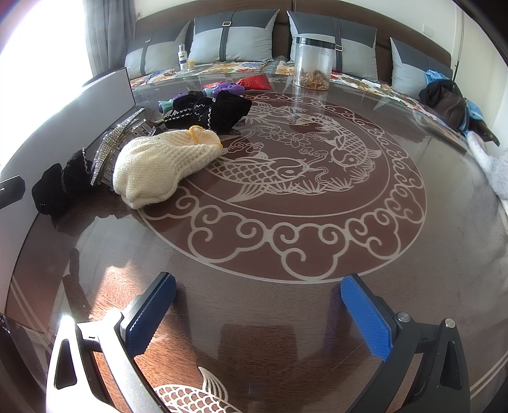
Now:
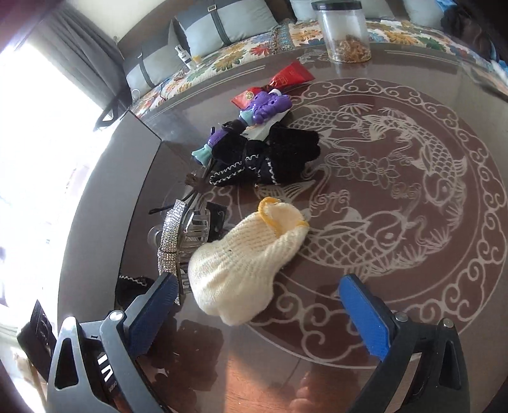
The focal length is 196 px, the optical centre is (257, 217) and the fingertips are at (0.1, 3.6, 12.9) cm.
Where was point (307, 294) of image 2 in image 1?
[205, 198]
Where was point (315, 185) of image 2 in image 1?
[238, 137]
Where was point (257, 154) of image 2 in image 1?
[204, 105]
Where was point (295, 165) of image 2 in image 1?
[228, 119]
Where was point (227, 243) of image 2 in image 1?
[159, 136]
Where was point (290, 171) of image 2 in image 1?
[224, 122]
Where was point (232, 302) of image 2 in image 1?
[143, 165]
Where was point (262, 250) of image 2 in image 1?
[181, 146]
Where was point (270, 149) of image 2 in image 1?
[215, 103]
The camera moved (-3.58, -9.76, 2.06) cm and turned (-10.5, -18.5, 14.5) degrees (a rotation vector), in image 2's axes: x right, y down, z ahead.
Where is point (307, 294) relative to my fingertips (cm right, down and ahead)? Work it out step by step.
In image 1: (205, 198)
Lens distortion: small
Corrected for the turn = (205, 198) rotated by (10.5, 18.5, -14.5) degrees = (261, 168)
Shift in y = 168 − 294 = -126 px
Pixels from centre = 168 − 217 = -49 px
Depth = (focal length × move down − pixels from centre × move ahead) / shift = (196 × (-9.76) − (-49) × 2.06) / (-126) = (-1912.96 − (-100.94)) / (-126) = -1812.02 / (-126) = 14.4 cm
Right of the camera ≈ 4.0 cm
Down from the camera ≈ 6.1 cm
From the fingertips = (right, down, depth) − fingertips = (4.0, 6.1, 14.4) − (0.1, 3.6, 12.9) = (3.9, 2.5, 1.5) cm
Would closing now pinch that exact spot? no
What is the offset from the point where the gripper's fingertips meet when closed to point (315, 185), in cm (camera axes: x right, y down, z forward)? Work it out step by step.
In image 1: (238, 137)
Lens distortion: small
Corrected for the turn = (238, 137) rotated by (10.5, 18.5, -14.5) degrees = (276, 91)
Shift in y = 91 − 185 = -94 px
Pixels from centre = 91 − 217 = -126 px
Depth = (focal length × move down − pixels from centre × move ahead) / shift = (196 × (-9.76) − (-126) × 2.06) / (-94) = (-1912.96 − (-259.56)) / (-94) = -1653.4 / (-94) = 17.6 cm
Right of the camera ≈ 5.4 cm
Down from the camera ≈ -3.1 cm
From the fingertips = (right, down, depth) − fingertips = (5.4, -3.1, 17.6) − (0.1, 3.6, 12.9) = (5.3, -6.7, 4.7) cm
Would closing now pinch that exact spot? no
